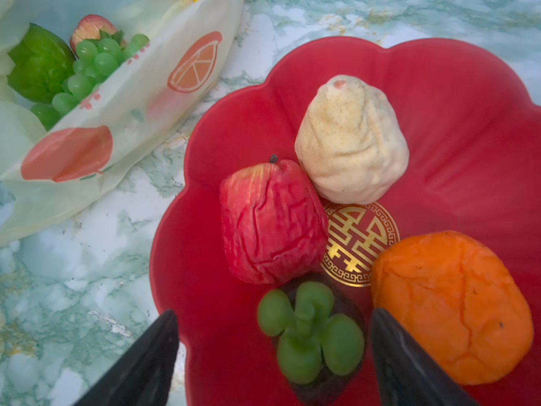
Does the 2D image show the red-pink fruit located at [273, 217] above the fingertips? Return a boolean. True.
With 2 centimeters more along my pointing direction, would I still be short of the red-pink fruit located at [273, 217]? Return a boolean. True
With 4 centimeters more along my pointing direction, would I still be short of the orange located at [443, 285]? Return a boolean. False
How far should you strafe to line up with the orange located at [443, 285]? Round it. Just about 8 centimeters to the right.
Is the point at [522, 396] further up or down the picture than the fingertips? In the picture, the point at [522, 396] appears further down.
